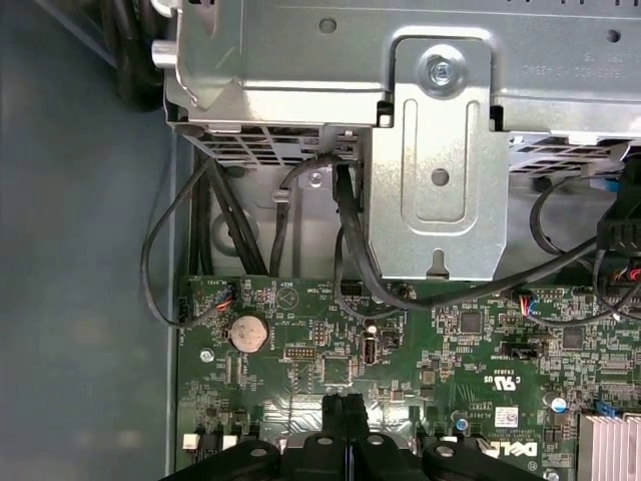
lens-to-metal drive cage at column 442, row 150 distance:
0.138 m
lens-to-spot at pixel column 493, row 453 distance:
0.202 m
lens-to-spot at pixel column 428, row 41 distance:
0.137 m
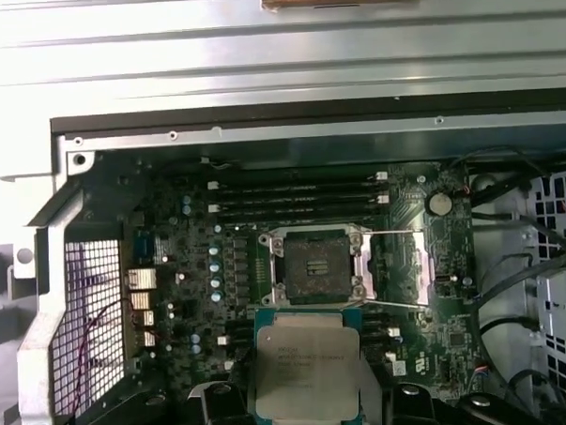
lens-to-cpu at column 306, row 371 distance:
0.152 m
lens-to-spot at pixel column 100, row 285 distance:
0.273 m
lens-to-spot at pixel column 551, row 29 distance:
0.361 m
